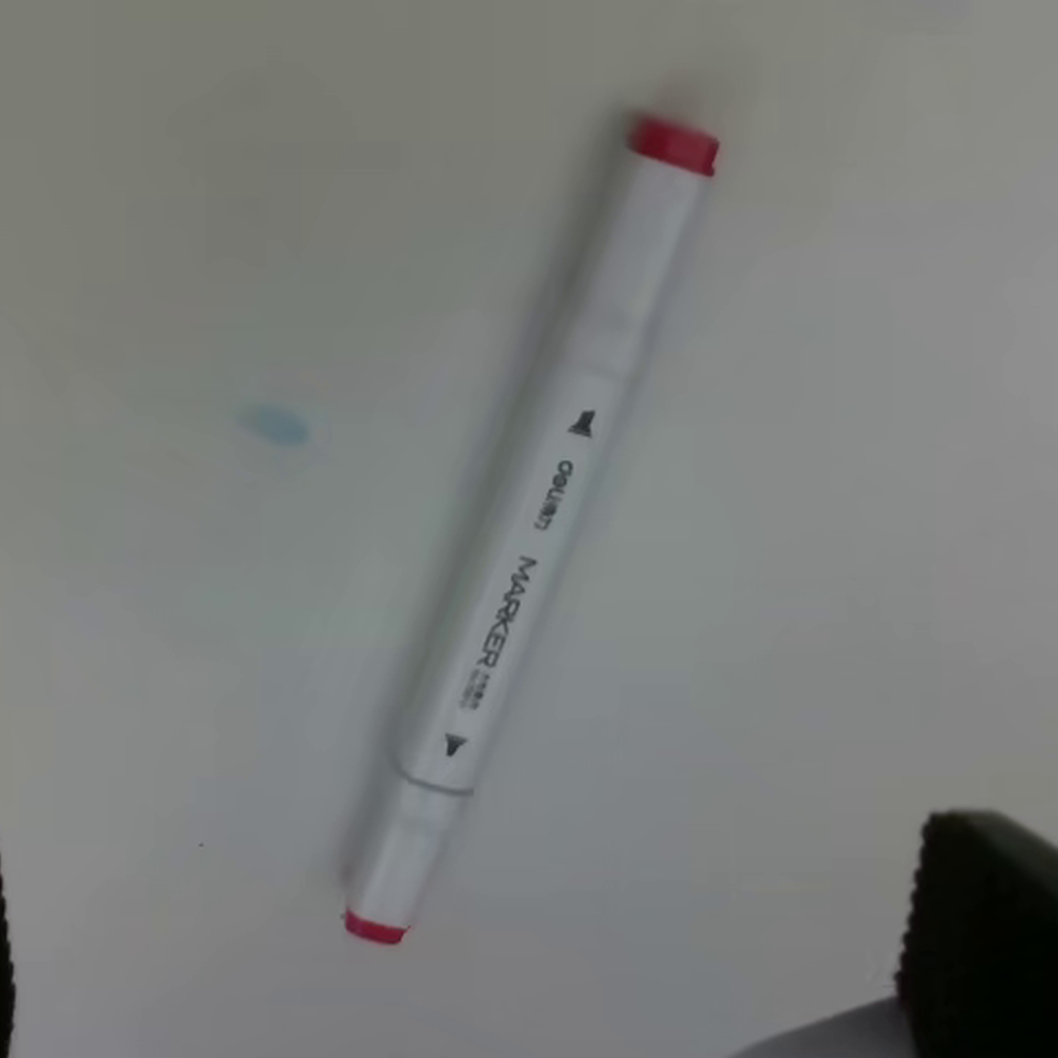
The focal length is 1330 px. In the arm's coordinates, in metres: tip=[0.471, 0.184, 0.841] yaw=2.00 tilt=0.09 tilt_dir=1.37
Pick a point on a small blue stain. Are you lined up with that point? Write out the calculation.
Small blue stain: at (276, 426)
Spot straight below the gripper: (390, 431)
Error right in the image ≈ -0.019 m
Error up in the image ≈ 0.002 m
Image right, in the arm's axes = (cos(yaw), sin(yaw)) = (cos(2.00), sin(2.00)) = (-0.416, 0.909)
Image up, in the arm's axes = (-sin(yaw), cos(yaw)) = (-0.909, -0.416)
Move = error right · image right + error up · image up = -0.019 · (-0.416, 0.909) + 0.002 · (-0.909, -0.416) = (0.006, -0.018) m
Target = tip + move = (0.471, 0.184) + (0.006, -0.018) = (0.477, 0.166) m
Length of the move = √(0.006² + (-0.018)²) = 0.019 m
Lined up (within 0.02 m)? 0.019 < 0.02, so yes
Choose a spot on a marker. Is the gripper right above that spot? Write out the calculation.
Marker: at (413, 836)
Spot straight below the gripper: (390, 431)
Error right in the image ≈ 0.002 m
Error up in the image ≈ -0.075 m
Image right, in the arm's axes = (cos(yaw), sin(yaw)) = (cos(2.00), sin(2.00)) = (-0.416, 0.909)
Image up, in the arm's axes = (-sin(yaw), cos(yaw)) = (-0.909, -0.416)
Move = error right · image right + error up · image up = 0.002 · (-0.416, 0.909) + (-0.075) · (-0.909, -0.416) = (0.067, 0.033) m
Target = tip + move = (0.471, 0.184) + (0.067, 0.033) = (0.538, 0.217) m
Length of the move = √(0.067² + 0.033²) = 0.075 m
Lined up (within 0.02 m)? 0.075 ≥ 0.02, so no
